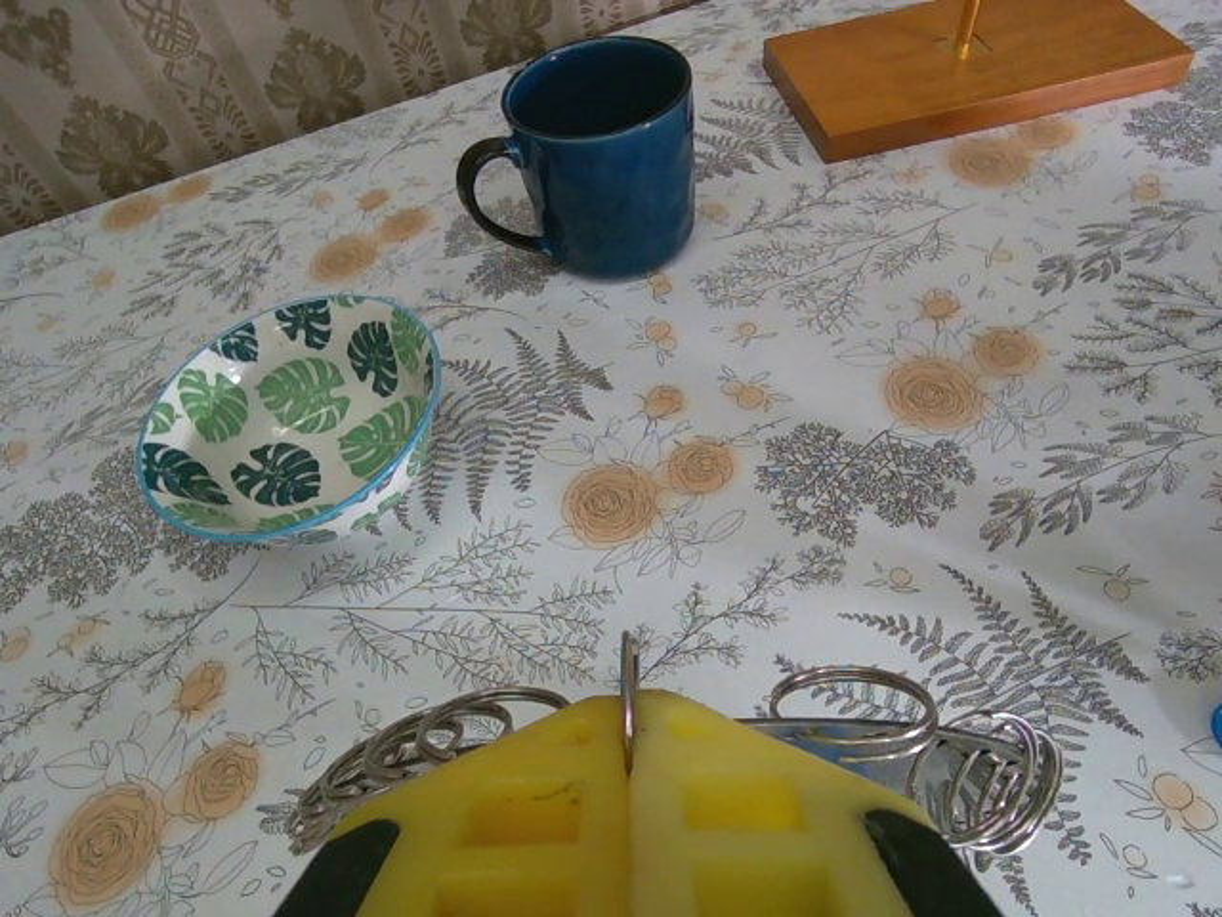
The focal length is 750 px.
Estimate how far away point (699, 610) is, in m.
0.278
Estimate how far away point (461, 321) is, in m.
0.386
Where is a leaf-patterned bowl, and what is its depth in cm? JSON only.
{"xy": [287, 438], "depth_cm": 33.9}
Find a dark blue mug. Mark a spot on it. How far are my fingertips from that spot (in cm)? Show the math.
Where the fingertips would meet: pixel (631, 732), depth ≈ 9.4 cm
Dark blue mug: pixel (596, 109), depth ≈ 38.3 cm
Forward = object depth − fingertip depth = 38.3 − 9.4 = 28.9 cm
Right of the fingertips ≈ -1.3 cm
Down from the fingertips ≈ -21.5 cm
Straight-line distance = √(forward² + right² + down²) = √(28.9² + (-1.3)² + (-21.5)²) = 36.0 cm
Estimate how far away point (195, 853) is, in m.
0.251
